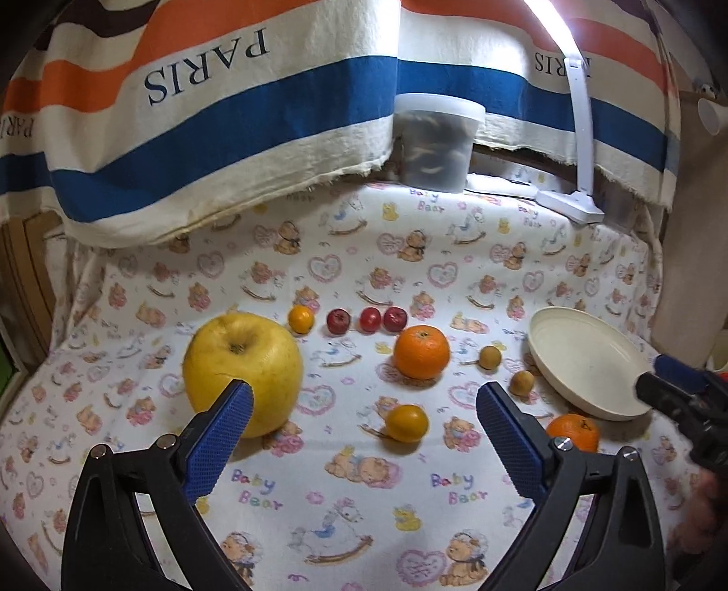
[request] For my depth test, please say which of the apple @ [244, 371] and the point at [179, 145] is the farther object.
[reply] the point at [179, 145]
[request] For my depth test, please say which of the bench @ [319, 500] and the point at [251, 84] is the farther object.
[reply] the point at [251, 84]
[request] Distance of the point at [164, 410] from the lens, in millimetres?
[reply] around 180 millimetres
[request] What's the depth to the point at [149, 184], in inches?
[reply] around 7.5 inches
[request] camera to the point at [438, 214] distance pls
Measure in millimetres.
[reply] around 272 millimetres
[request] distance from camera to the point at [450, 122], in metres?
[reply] around 0.231 metres
